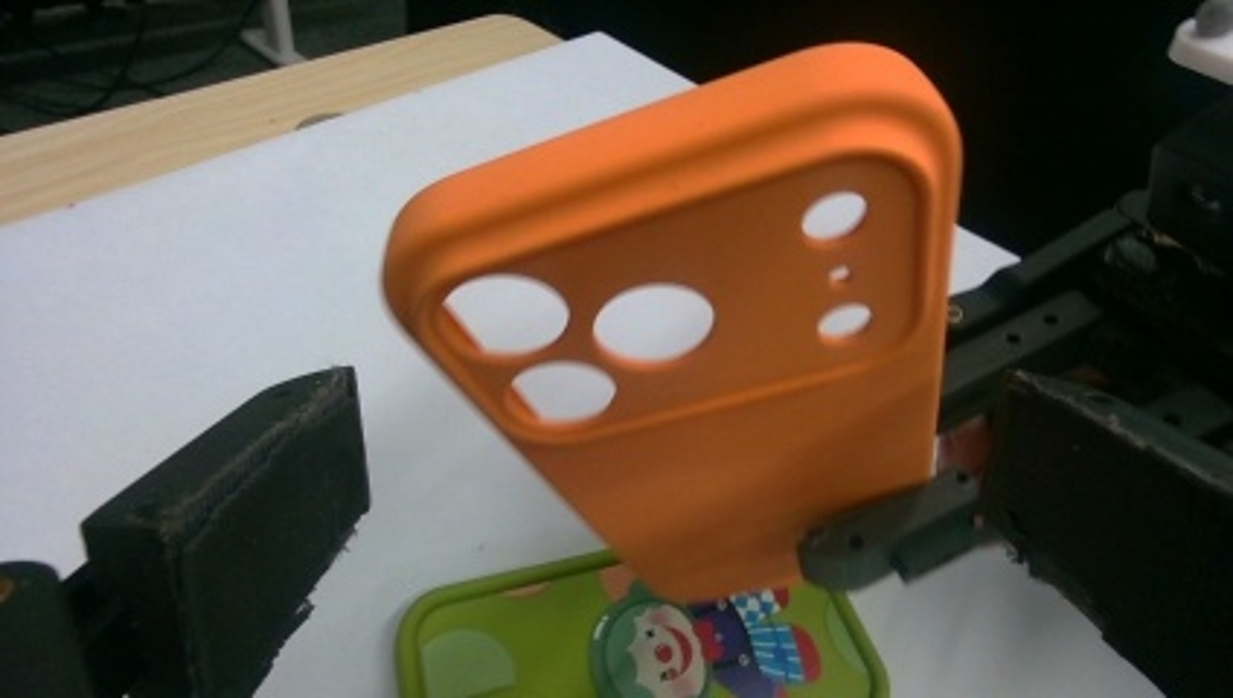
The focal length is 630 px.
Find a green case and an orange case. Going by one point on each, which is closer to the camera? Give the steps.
Green case: at (559, 629), depth ≈ 19.5 cm
Orange case: at (760, 431), depth ≈ 11.0 cm
Depths: 11.0 < 19.5
Answer: orange case
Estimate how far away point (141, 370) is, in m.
0.233
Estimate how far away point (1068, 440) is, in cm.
7.3
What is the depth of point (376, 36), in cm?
179.5
